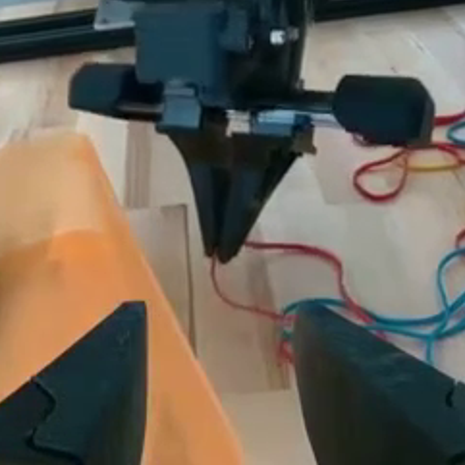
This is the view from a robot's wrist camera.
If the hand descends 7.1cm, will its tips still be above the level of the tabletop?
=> yes
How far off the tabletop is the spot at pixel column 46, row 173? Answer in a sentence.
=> It's 3cm up.
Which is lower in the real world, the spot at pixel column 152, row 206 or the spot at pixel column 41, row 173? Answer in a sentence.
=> The spot at pixel column 152, row 206 is lower.
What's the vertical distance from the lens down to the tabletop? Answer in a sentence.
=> It's 25cm up.
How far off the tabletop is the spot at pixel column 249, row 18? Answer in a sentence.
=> Its height is 15cm.
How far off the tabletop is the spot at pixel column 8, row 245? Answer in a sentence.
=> Its height is 0cm.
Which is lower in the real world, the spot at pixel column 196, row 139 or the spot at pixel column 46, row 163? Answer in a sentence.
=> It's the spot at pixel column 46, row 163.
